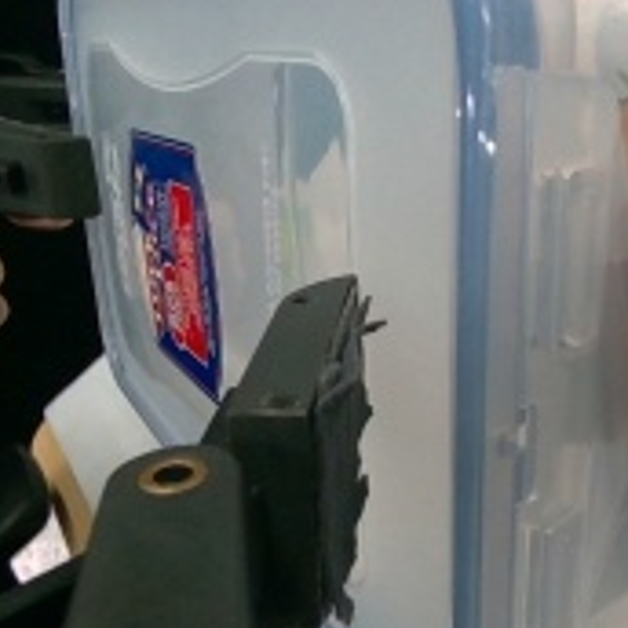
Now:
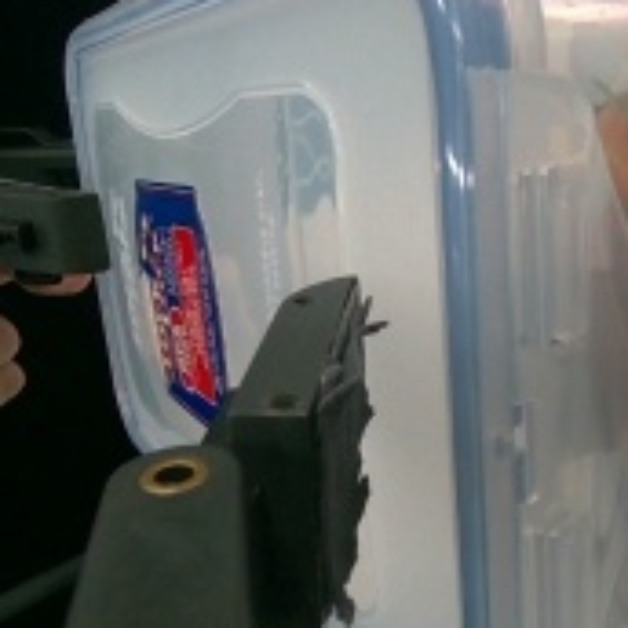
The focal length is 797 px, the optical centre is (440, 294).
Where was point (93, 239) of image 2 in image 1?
moved
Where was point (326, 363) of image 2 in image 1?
on the gripper
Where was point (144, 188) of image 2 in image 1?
moved
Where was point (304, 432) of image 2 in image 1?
on the gripper
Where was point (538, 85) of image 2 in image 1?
moved
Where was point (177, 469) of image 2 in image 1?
on the gripper
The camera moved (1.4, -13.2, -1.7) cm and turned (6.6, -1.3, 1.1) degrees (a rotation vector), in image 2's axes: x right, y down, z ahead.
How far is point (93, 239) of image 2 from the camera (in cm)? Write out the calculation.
Match in image 1: it moved, so can't triangulate
Estimated depth ≈ 22.7 cm
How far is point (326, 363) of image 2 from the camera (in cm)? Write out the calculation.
Match in image 1: it moves with the camera, so can't triangulate
Estimated depth ≈ 8.3 cm
